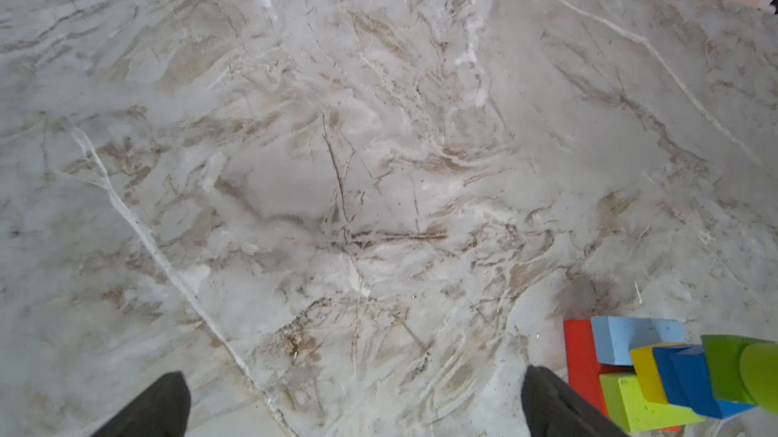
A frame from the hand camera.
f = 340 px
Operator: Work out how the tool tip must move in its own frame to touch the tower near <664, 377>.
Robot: 18.7 cm to the right / 9.4 cm down / 7.5 cm forward
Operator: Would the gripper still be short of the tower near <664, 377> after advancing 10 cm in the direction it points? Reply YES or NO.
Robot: NO
